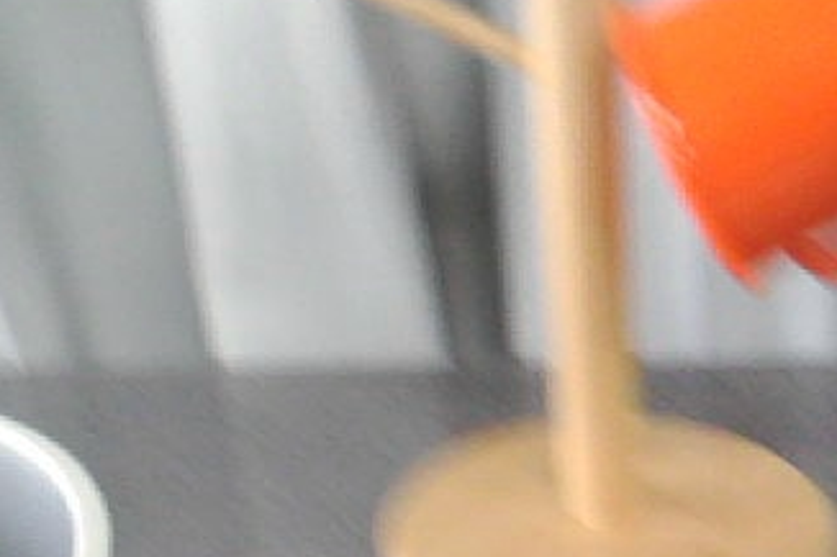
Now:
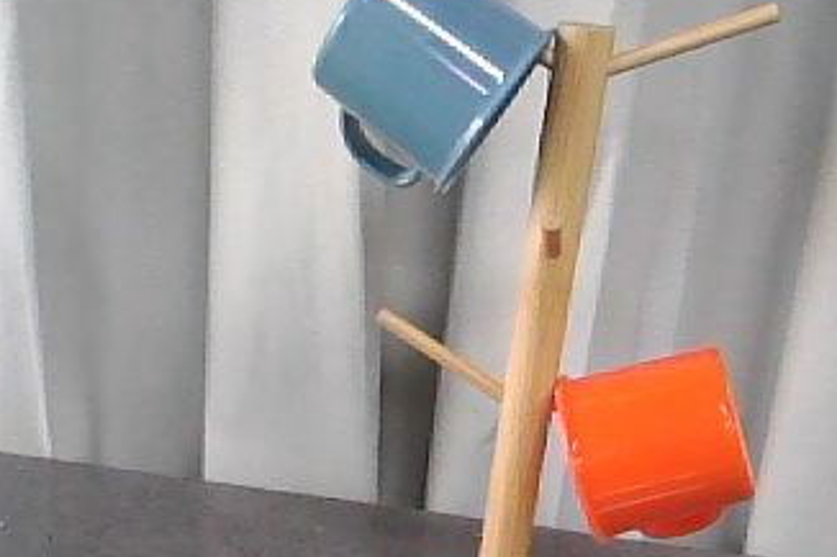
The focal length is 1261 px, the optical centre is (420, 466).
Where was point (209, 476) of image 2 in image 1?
[228, 366]
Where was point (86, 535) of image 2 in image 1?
hidden
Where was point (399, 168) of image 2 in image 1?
out of view
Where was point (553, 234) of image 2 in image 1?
out of view
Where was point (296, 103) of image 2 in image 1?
out of view
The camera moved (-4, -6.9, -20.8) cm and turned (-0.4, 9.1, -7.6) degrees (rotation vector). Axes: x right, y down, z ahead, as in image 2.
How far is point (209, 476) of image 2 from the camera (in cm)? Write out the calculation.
Match in image 1: (228, 366)
Lens distortion: small
Corrected for the turn = (228, 366) rotated by (0.4, -9.1, 7.6) degrees = (33, 314)
Shift in x = 33 - 209 = -176 px
Pixels from centre = 33 - 420 = -387 px
Depth = (focal length × move right - pixels from centre × move ahead) / shift = (1261 × (-4) - (-387) × (-20.8)) / (-176) = (-5044 - 8049.6) / (-176) = -13093.6 / (-176) = 74.4 cm
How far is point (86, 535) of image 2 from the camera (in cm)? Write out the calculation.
Match in image 1: hidden, so can't triangulate
Depth ≈ 66.2 cm
